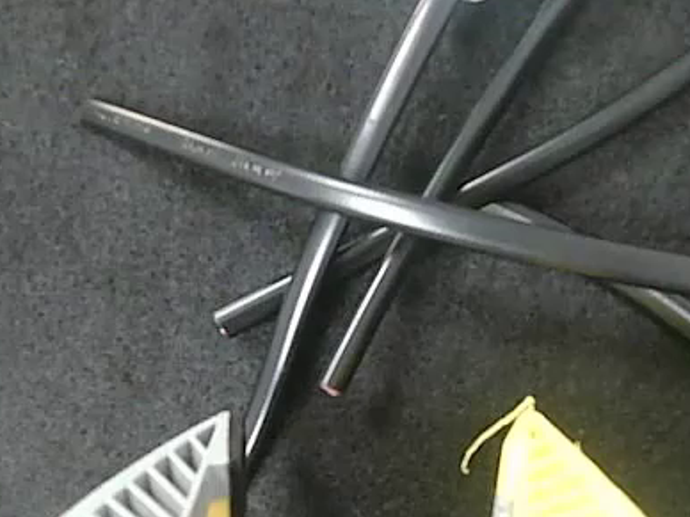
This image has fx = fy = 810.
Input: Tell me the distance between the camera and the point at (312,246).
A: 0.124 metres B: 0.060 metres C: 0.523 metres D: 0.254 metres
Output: A
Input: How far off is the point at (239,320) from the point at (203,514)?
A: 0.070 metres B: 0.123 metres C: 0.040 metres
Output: C
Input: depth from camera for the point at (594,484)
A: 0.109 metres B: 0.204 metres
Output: A
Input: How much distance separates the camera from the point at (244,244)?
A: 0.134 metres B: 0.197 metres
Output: A
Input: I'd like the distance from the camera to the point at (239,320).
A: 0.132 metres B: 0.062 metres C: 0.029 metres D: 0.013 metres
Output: A
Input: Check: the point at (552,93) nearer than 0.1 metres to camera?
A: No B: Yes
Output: A
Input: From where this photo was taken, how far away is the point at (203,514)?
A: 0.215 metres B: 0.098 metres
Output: B
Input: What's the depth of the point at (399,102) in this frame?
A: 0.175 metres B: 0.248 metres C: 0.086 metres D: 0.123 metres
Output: D
